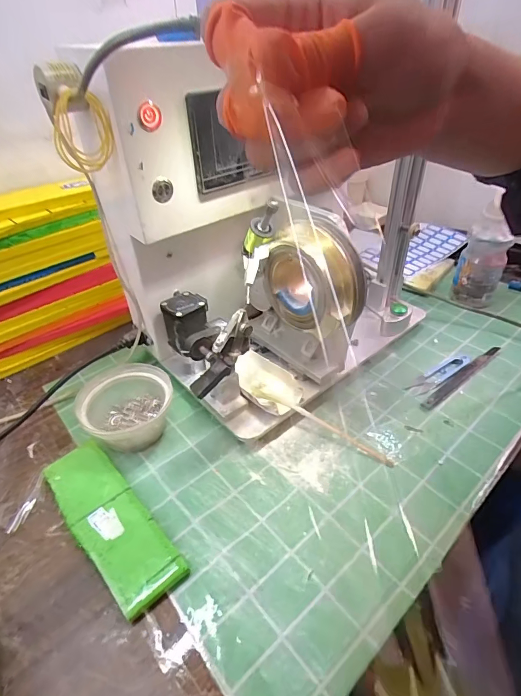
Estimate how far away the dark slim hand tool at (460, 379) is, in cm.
49.3
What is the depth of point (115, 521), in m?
0.35
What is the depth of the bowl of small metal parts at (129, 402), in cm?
44.0
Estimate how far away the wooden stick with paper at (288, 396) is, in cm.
42.9
